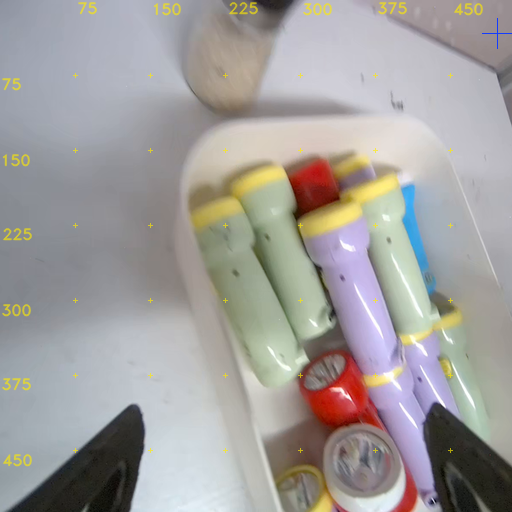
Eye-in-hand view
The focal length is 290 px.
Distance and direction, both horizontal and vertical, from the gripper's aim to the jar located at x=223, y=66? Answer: Left: 4 cm; up: 11 cm
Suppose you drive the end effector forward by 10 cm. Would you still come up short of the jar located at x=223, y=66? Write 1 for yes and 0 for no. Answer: 1
